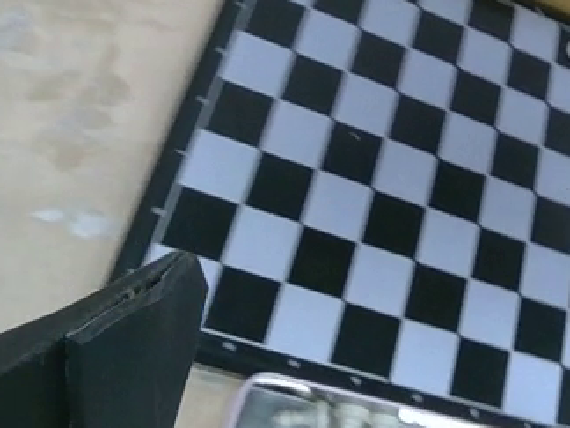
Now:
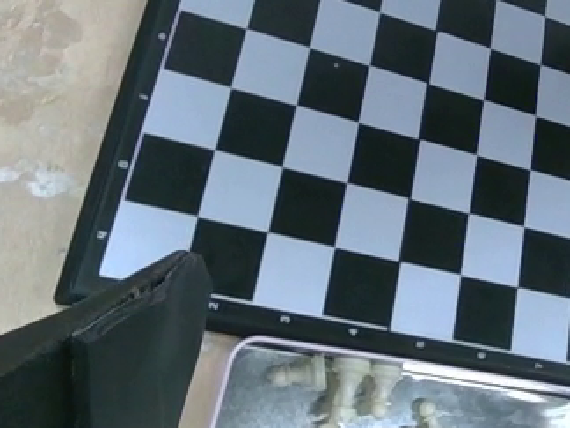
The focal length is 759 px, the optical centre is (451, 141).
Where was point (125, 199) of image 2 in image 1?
[156, 243]
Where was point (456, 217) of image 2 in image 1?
[456, 281]
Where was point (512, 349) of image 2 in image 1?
[504, 409]
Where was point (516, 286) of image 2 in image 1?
[509, 349]
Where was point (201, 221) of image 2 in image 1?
[225, 267]
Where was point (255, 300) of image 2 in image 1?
[268, 344]
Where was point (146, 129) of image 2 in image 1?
[182, 181]
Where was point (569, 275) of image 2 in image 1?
[560, 342]
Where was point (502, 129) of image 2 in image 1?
[503, 203]
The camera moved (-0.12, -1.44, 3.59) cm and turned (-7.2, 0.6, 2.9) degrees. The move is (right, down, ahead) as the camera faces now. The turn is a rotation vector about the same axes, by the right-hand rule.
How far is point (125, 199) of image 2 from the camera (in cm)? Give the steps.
In image 1: (156, 243)
Lens distortion: small
Corrected for the turn = (156, 243) rotated by (7.2, -0.6, -2.9) degrees = (153, 162)
Parallax in y = 162 − 199 = -37 px
Pixels from centre = 162 − 141 = 21 px
Depth = (focal length × move down − pixels from centre × move ahead) / parallax = (759 × (-1.44) − 21 × 3.59) / (-37) = (-1092.96 − 75.39) / (-37) = -1168.35 / (-37) = 31.6 cm
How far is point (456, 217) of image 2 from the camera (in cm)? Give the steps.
In image 1: (456, 281)
Lens distortion: small
Corrected for the turn = (456, 281) rotated by (7.2, -0.6, -2.9) degrees = (453, 184)
Parallax in y = 184 − 217 = -33 px
Pixels from centre = 184 − 141 = 43 px
Depth = (focal length × move down − pixels from centre × move ahead) / parallax = (759 × (-1.44) − 43 × 3.59) / (-33) = (-1092.96 − 154.37) / (-33) = -1247.33 / (-33) = 37.8 cm
